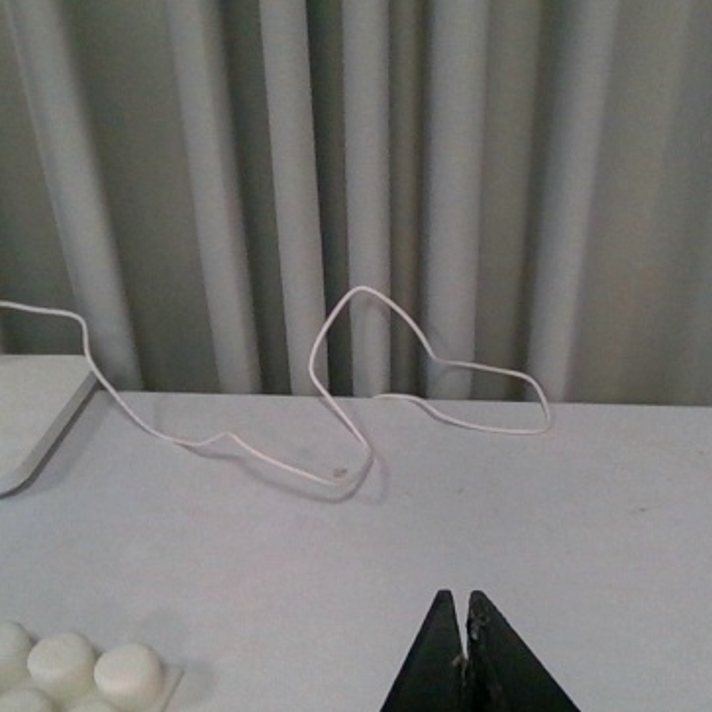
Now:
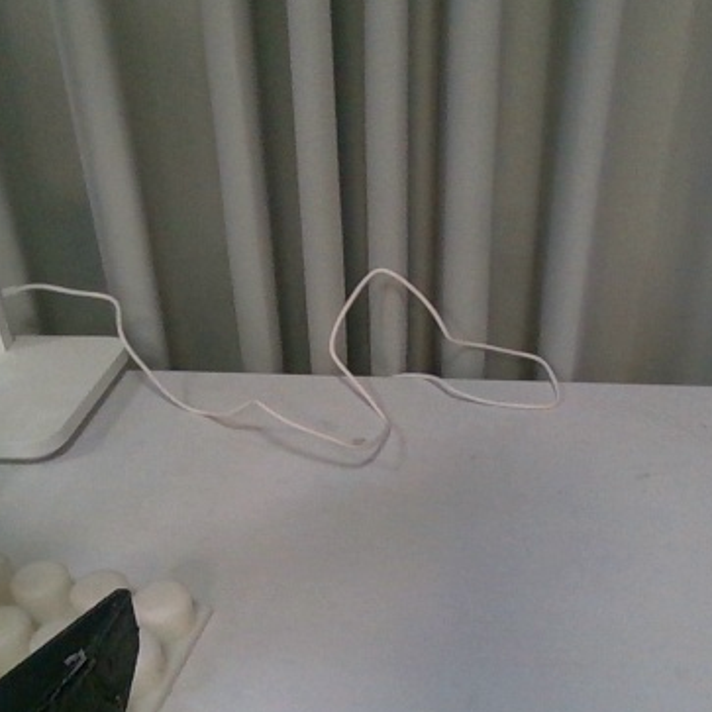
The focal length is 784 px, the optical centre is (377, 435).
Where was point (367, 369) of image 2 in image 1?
[349, 389]
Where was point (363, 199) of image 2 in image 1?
[343, 211]
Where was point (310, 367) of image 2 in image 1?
[290, 387]
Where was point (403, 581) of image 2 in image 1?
[386, 635]
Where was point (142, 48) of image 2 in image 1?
[104, 50]
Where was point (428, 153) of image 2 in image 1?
[411, 164]
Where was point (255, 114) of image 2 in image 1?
[227, 122]
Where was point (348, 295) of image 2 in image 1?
[327, 313]
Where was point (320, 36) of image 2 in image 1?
[295, 40]
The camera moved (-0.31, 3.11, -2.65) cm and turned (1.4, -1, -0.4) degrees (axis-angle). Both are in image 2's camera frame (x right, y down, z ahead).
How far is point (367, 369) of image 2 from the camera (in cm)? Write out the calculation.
Match in image 1: (349, 389)
Lens distortion: small
With the camera's turn undone = (349, 389) rotated by (-1.4, 1, 0.4) degrees = (363, 408)
Disparity in y = 408 - 369 = 39 px
Pixels from centre = 408 - 435 = -27 px
Depth = (focal length * move down - pixels from centre * move ahead) / disparity = (784 * 3.11 - (-27) * (-2.65)) / 39 = (2438.24 - 71.55) / 39 = 2366.69 / 39 = 60.7 cm
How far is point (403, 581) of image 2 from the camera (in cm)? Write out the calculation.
Match in image 1: (386, 635)
Lens distortion: small
With the camera's turn undone = (386, 635) rotated by (-1.4, 1, 0.4) degrees = (398, 656)
Disparity in y = 656 - 581 = 75 px
Pixels from centre = 656 - 435 = 221 px
Depth = (focal length * move down - pixels from centre * move ahead) / disparity = (784 * 3.11 - 221 * (-2.65)) / 75 = (2438.24 - (-585.65)) / 75 = 3023.89 / 75 = 40.3 cm
